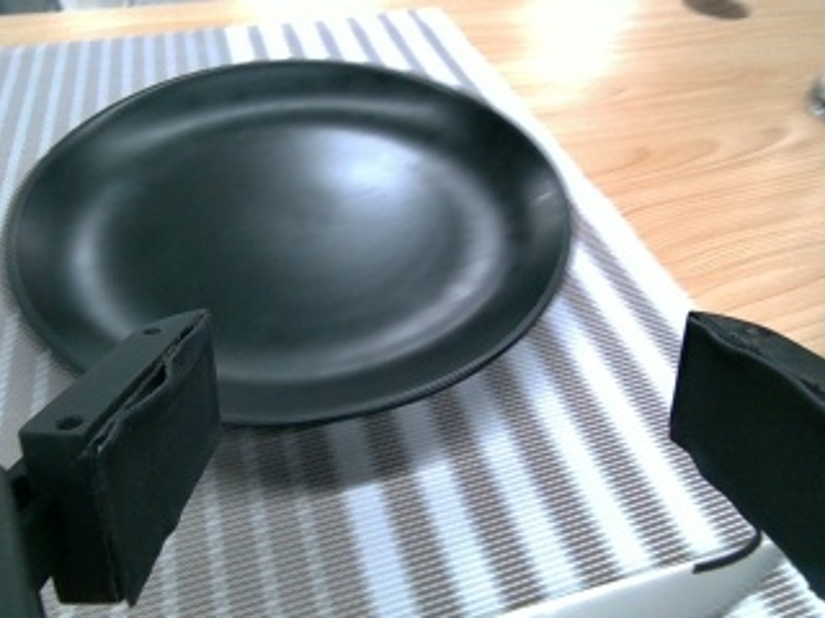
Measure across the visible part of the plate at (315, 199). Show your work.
Actual size ~ 19.6 cm
Opposite edges: (6, 243), (568, 243)
Apparent size = 568 - 6 = 562 px
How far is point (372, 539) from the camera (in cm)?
15.7
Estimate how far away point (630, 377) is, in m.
0.197
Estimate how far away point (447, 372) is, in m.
0.164
